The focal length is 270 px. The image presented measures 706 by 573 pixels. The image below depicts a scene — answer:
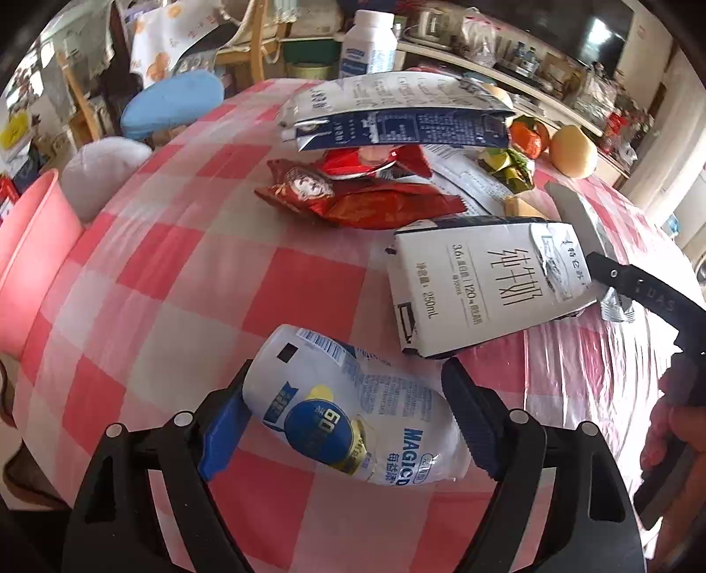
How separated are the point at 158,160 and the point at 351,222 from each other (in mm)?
238

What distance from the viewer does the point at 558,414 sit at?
0.119m

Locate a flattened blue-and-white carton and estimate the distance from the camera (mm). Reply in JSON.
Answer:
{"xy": [397, 115], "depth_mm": 126}

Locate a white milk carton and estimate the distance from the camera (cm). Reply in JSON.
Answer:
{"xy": [481, 282], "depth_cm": 11.2}

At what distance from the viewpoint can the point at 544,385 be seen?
0.422 ft

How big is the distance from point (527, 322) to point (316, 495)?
0.123 m

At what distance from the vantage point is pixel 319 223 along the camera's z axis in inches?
6.76

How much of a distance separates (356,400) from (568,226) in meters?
0.159

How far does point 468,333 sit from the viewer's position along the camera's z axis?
10.5 cm

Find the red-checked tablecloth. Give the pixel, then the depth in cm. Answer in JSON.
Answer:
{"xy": [185, 282], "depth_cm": 14.0}

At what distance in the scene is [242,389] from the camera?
0.288ft

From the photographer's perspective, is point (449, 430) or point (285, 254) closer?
point (449, 430)

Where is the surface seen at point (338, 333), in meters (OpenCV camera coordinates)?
(-0.008, 0.021, 0.135)

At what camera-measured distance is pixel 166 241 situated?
0.154 m

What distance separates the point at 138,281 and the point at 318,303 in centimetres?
12.3

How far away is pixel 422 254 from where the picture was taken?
0.382 feet

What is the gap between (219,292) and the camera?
0.140 m

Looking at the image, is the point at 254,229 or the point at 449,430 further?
the point at 254,229

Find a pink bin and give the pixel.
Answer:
(31, 256)

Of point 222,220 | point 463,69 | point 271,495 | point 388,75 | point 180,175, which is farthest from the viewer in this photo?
point 463,69

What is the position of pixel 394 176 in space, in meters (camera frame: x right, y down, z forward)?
(0.026, -0.075, 0.165)

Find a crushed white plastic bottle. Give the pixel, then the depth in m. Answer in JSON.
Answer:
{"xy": [353, 410], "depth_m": 0.083}
